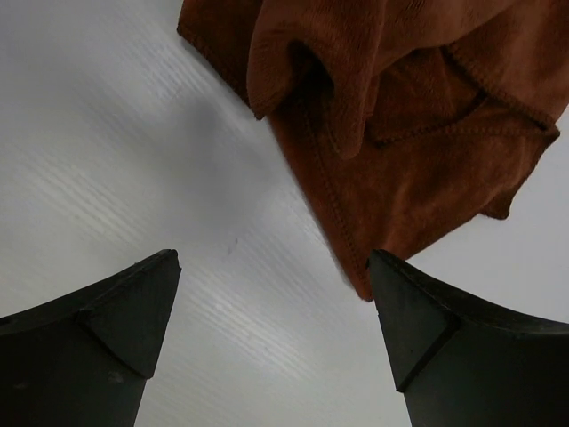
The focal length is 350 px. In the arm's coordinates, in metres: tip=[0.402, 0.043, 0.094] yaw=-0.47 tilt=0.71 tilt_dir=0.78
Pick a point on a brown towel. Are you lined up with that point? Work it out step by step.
Brown towel: pixel (413, 110)
Going straight down, the gripper lands at: (245, 217)
Error right in the picture ≈ 0.096 m
Error up in the picture ≈ 0.065 m
Picture right, in the arm's axes = (cos(yaw), sin(yaw)) = (cos(-0.47), sin(-0.47)) = (0.892, -0.453)
Picture up, in the arm's axes = (-sin(yaw), cos(yaw)) = (0.453, 0.892)
Move = error right × picture right + error up × picture up = 0.096 × (0.892, -0.453) + 0.065 × (0.453, 0.892) = (0.115, 0.014) m
Target = tip + move = (0.402, 0.043) + (0.115, 0.014) = (0.517, 0.057) m
Length of the move = √(0.115² + 0.014²) = 0.116 m
Lined up (within 0.02 m)? 0.116 ≥ 0.02, so no
